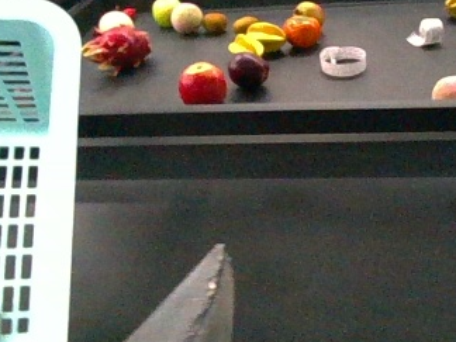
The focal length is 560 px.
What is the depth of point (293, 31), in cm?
131.2
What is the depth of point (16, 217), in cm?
52.3
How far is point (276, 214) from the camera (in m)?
0.826
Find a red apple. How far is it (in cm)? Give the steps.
Location: (201, 83)
Opposite edges: (179, 83), (225, 83)
Apparent span = 225 - 179 = 46 px
True span ~ 9.0 cm
Distance = focal length * true span / apparent span = 560 * 9.0 / 46 = 109.6 cm
